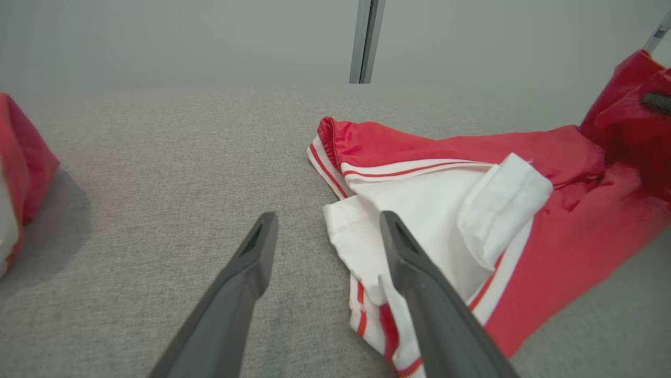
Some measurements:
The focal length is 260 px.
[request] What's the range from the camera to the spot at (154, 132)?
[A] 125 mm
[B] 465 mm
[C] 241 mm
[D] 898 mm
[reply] [C]
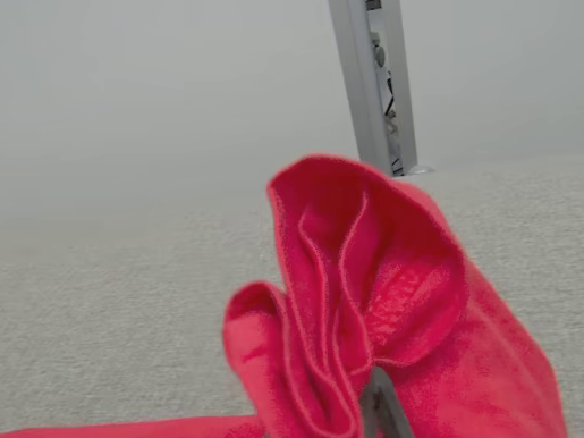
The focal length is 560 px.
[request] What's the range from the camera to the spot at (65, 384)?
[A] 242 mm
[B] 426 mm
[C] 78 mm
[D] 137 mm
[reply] [A]
